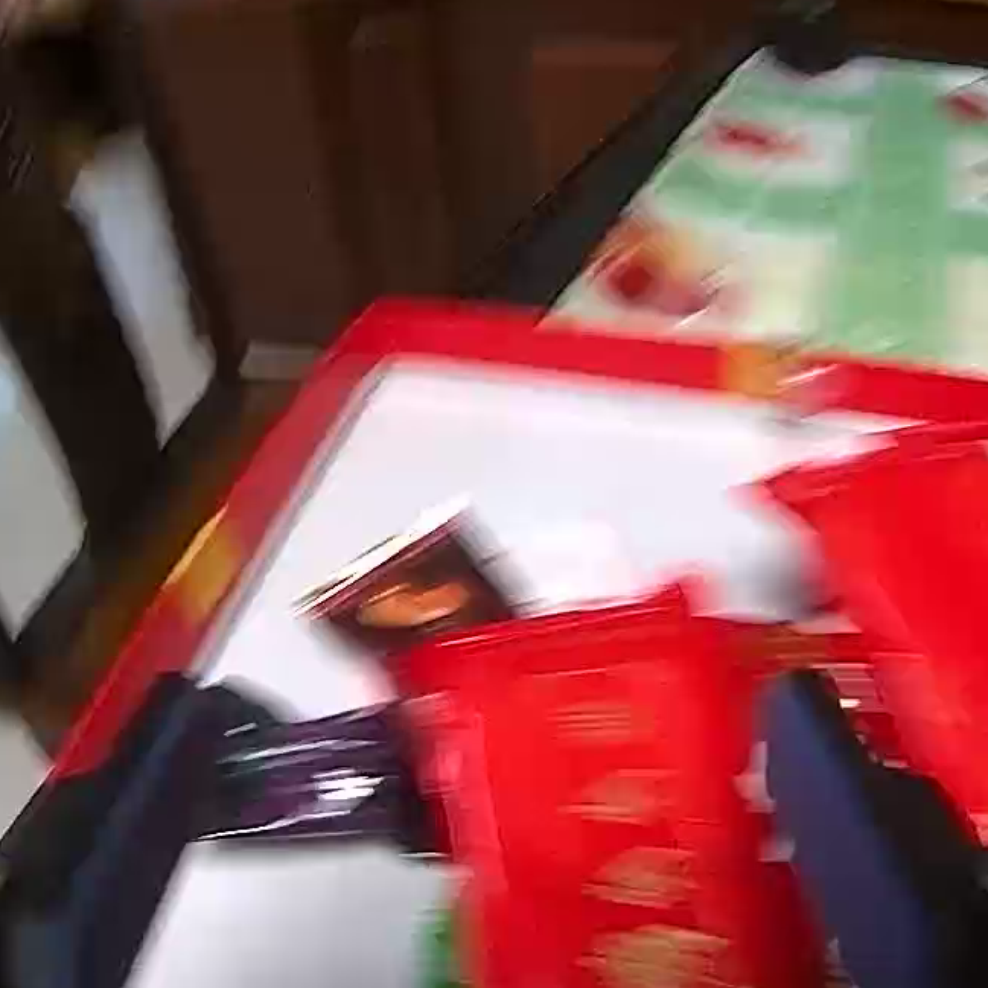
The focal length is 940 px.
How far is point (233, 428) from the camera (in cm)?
78.3
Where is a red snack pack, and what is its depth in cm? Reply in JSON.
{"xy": [626, 871], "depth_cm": 13.7}
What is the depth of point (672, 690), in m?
0.16
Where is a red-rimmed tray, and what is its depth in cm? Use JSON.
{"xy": [291, 430], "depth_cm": 27.0}
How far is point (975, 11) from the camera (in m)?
1.12
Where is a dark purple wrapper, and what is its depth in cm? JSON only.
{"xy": [306, 780], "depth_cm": 17.7}
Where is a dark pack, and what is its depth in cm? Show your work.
Position in the image: (413, 597)
Edge pixels: (339, 636), (492, 556)
Apparent span = √((492 - 339)² + (636 - 556)²) = 173 px
Physical span ≈ 4.1 cm
Distance from the camera = focal length × physical span / apparent span = 940 × 4.1 / 173 = 22.3 cm
